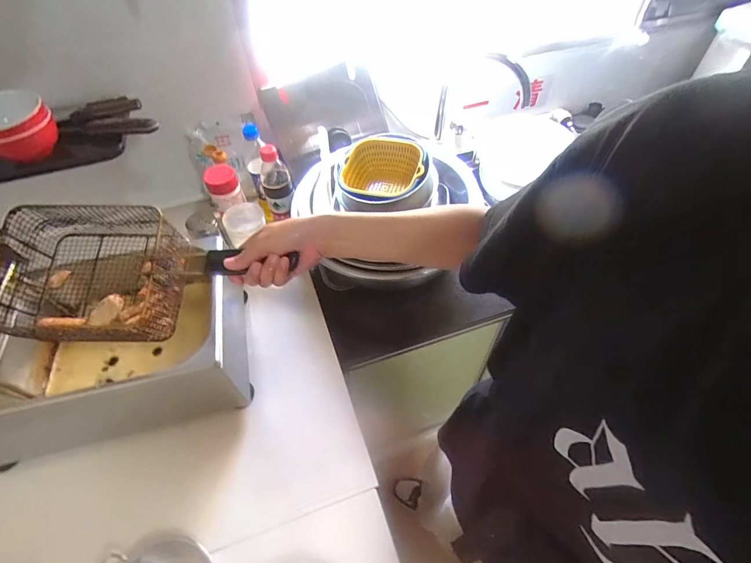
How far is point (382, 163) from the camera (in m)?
0.720
